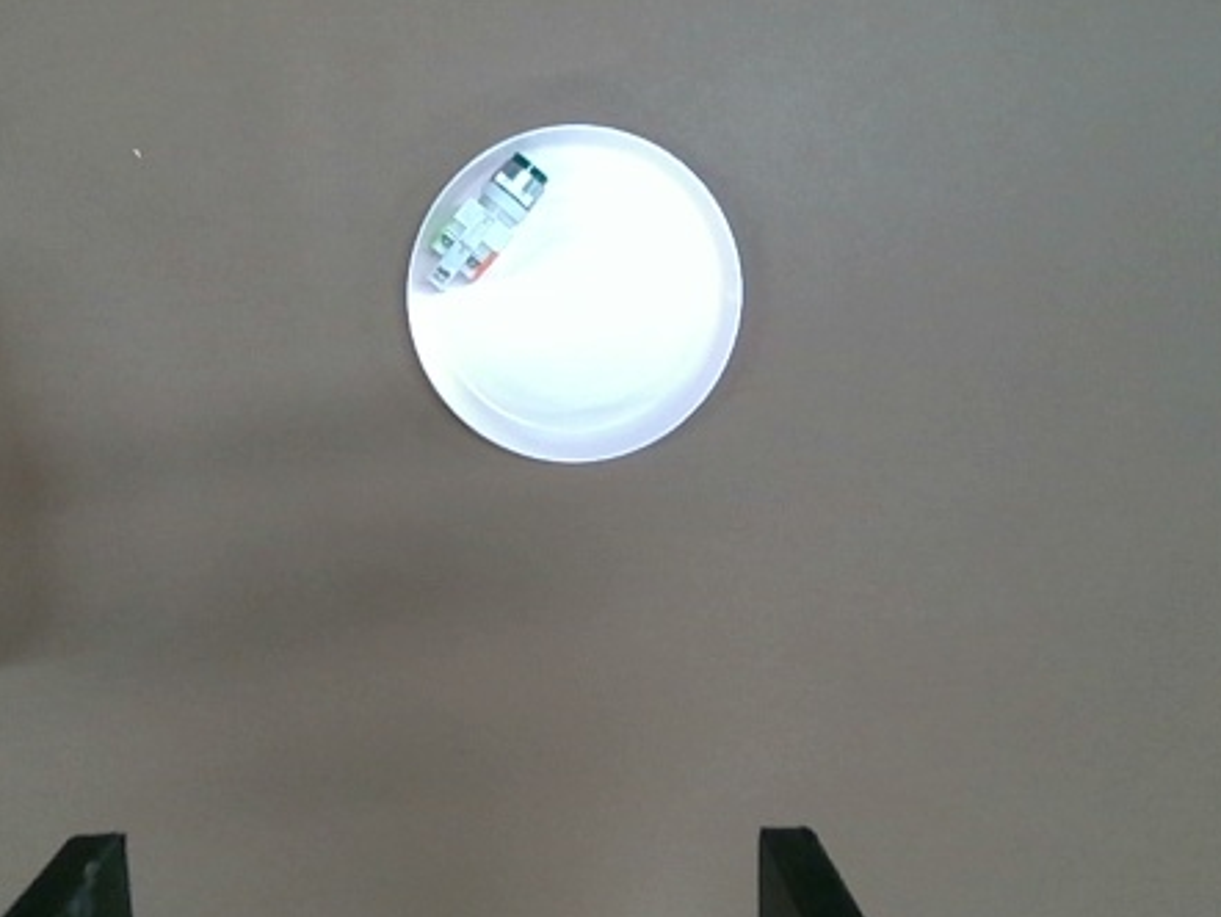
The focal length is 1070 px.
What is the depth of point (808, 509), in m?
0.622
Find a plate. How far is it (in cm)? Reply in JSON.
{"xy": [592, 341], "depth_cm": 60.5}
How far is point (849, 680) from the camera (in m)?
0.641
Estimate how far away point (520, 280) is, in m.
0.600
